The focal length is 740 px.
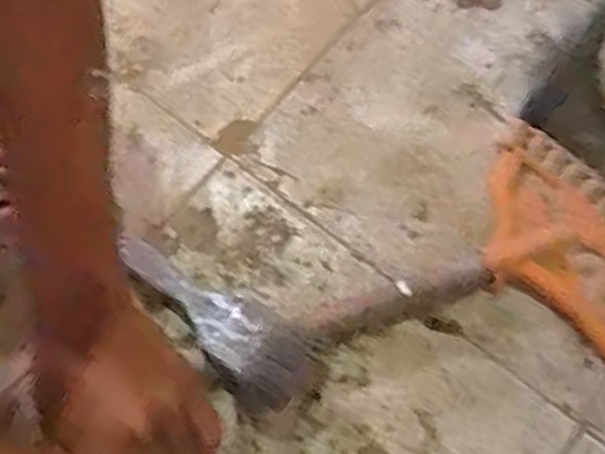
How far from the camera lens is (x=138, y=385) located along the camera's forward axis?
410 mm

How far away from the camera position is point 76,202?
0.410m

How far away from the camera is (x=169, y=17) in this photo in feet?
2.003

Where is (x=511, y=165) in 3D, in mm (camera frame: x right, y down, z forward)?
(154, -47, 549)

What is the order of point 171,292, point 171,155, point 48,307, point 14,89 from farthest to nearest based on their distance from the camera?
point 171,155 > point 171,292 > point 48,307 > point 14,89

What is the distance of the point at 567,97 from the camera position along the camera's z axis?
0.575m

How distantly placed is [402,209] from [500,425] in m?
0.156

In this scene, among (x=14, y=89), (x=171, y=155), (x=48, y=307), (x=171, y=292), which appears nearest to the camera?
(x=14, y=89)

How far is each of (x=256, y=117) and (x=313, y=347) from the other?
0.183m

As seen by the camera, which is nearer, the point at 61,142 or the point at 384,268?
the point at 61,142

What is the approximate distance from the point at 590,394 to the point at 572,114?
0.204 m

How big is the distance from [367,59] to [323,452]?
11.73 inches

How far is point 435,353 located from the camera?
0.518 metres

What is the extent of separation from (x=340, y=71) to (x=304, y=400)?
25.5 centimetres

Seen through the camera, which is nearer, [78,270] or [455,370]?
[78,270]

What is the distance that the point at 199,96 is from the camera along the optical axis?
0.587 metres

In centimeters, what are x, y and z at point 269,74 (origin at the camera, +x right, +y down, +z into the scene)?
(-2.7, -12.6, 59.2)

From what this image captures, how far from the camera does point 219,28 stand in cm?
60.7

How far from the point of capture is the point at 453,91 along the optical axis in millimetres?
584

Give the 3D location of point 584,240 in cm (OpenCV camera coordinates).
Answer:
(19.5, 0.7, 52.7)

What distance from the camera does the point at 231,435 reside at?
1.635 feet

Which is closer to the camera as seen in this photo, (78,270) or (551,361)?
(78,270)

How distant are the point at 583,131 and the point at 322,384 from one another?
0.888 ft
